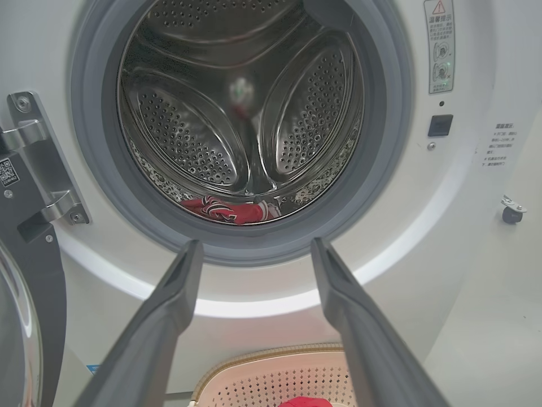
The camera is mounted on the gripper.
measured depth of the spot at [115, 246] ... 311 mm
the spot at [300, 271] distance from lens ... 362 mm
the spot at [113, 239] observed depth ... 308 mm
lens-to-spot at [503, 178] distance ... 293 mm
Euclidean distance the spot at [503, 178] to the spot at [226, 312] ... 358 mm
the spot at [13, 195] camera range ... 206 mm
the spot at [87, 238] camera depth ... 301 mm
